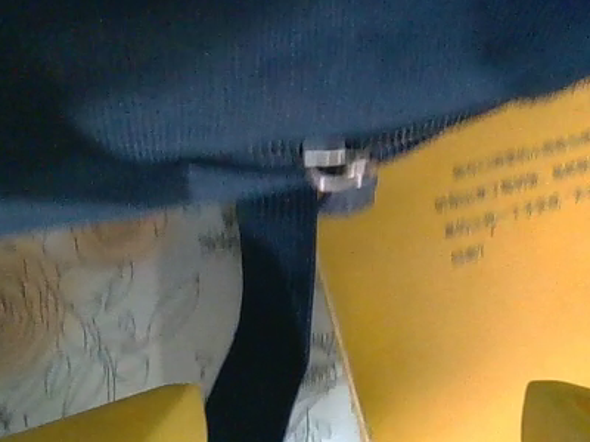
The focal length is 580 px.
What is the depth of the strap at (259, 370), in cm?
15.2
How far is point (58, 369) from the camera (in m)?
0.151
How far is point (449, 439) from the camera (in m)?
0.139
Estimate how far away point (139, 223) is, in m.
0.158
